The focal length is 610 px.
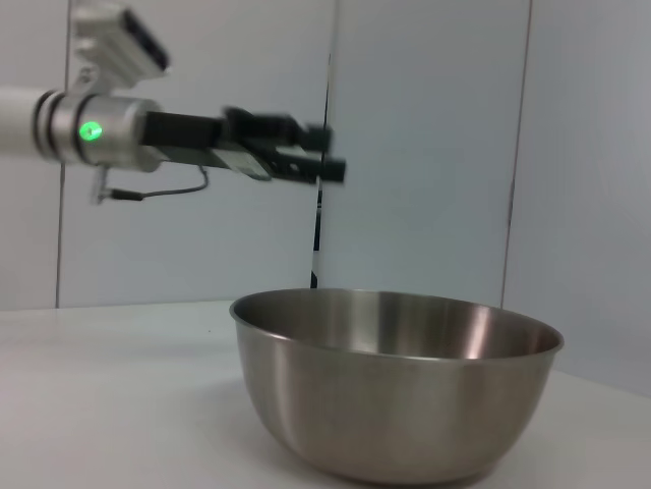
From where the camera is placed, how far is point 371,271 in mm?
910

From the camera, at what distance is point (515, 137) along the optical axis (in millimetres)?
698

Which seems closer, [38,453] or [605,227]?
[38,453]

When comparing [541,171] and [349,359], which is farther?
[541,171]

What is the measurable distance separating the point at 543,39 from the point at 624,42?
3.67 inches

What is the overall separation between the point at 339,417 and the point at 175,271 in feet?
1.92

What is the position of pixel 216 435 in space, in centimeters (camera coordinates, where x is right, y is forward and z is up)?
(-7.8, 41.3, -12.6)

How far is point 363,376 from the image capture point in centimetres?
32.3

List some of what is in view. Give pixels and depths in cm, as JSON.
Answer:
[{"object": "bowl", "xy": [396, 391], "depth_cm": 32.2}, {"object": "tabletop", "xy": [102, 409], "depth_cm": 44.7}]

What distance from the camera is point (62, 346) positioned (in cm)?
60.4

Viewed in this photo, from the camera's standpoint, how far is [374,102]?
890 mm

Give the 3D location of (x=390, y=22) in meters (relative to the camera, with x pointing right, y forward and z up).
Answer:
(0.080, 0.858, 0.309)

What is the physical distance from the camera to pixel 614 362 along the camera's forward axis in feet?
2.02

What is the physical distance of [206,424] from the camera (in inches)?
16.96

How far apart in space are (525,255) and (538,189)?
74mm

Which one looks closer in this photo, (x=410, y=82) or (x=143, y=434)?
(x=143, y=434)

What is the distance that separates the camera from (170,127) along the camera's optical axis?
46.9cm

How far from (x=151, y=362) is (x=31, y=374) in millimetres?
102
